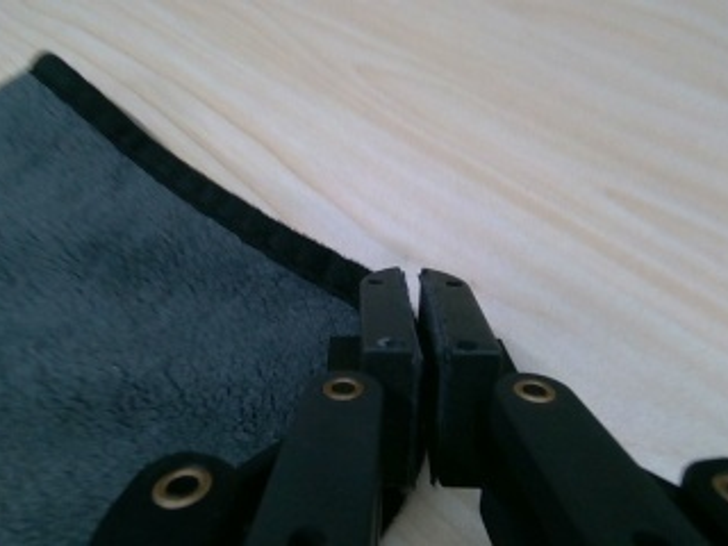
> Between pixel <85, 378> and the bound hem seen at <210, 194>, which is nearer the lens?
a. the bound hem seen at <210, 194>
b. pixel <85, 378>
b. pixel <85, 378>
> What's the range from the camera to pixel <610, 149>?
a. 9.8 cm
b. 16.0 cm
b. 16.0 cm
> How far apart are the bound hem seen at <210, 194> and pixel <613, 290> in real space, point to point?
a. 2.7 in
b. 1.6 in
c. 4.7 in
c. 4.7 in
